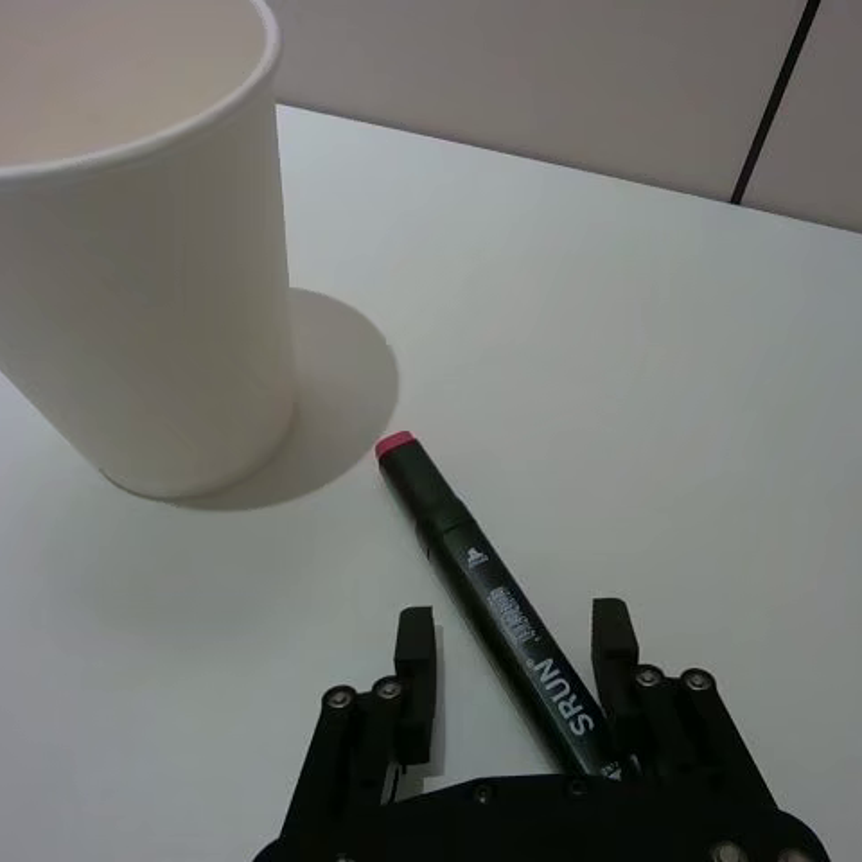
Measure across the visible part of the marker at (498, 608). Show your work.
Real span ≈ 1.5 cm
Opposite edges: (473, 624), (524, 593)
Apparent span = √((524 - 473)² + (624 - 593)²) = 60 px
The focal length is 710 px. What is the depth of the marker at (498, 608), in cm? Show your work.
Depth = focal length · real span / apparent span = 710 · 1.5 / 60 = 17.8 cm
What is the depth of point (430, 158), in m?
0.31
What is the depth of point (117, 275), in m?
0.13
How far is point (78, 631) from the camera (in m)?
0.18
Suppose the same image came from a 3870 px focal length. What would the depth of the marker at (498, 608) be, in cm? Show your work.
Depth = focal length · real span / apparent span = 3870 · 1.5 / 60 = 96.8 cm
